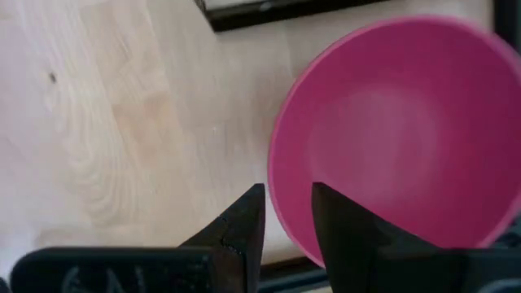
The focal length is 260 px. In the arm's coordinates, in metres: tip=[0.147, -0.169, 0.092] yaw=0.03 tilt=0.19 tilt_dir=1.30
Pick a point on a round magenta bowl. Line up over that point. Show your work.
Round magenta bowl: pixel (396, 130)
Where the gripper would land: (267, 147)
Offset right in the picture ≈ 0.099 m
Offset up in the picture ≈ 0.015 m
Picture right, in the arm's axes = (cos(yaw), sin(yaw)) = (cos(0.03), sin(0.03)) = (1.000, 0.030)
Picture up, in the arm's axes = (-sin(yaw), cos(yaw)) = (-0.030, 1.000)
Move = offset right × picture right + offset up × picture up = 0.099 × (1.000, 0.030) + 0.015 × (-0.030, 1.000) = (0.099, 0.018) m
Target = tip + move = (0.147, -0.169) + (0.099, 0.018) = (0.246, -0.151) m
Length of the move = √(0.099² + 0.018²) = 0.101 m
Lined up before moving (within 0.02 m)? 0.101 ≥ 0.02, so no
